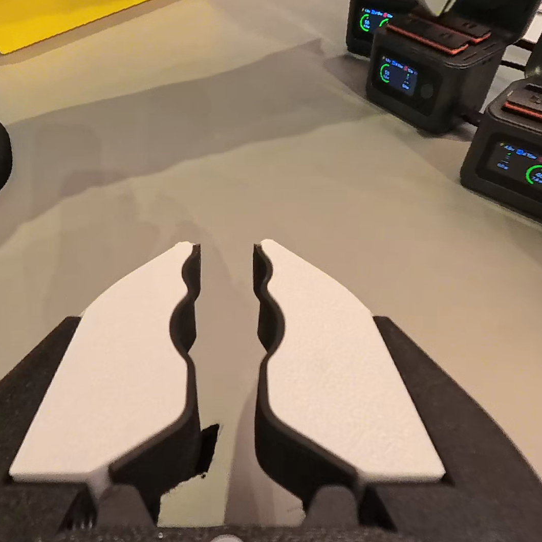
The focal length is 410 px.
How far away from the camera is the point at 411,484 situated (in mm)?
64

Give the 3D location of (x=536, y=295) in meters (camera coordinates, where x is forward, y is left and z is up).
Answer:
(0.220, -0.128, -0.013)

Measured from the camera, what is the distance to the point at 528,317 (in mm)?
212

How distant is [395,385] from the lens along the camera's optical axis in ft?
0.264

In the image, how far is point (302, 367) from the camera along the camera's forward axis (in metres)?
0.082

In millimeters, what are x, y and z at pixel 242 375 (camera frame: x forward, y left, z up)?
(195, 15, -50)

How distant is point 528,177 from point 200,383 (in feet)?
0.667

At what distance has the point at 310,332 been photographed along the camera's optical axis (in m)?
0.091

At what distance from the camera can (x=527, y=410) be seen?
0.185 metres

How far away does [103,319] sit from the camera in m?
0.090

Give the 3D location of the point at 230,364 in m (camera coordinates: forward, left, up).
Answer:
(0.199, 0.022, -0.046)

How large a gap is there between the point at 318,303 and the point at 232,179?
19.7 centimetres

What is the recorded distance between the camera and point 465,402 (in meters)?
0.078

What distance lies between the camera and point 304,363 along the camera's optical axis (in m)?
0.083
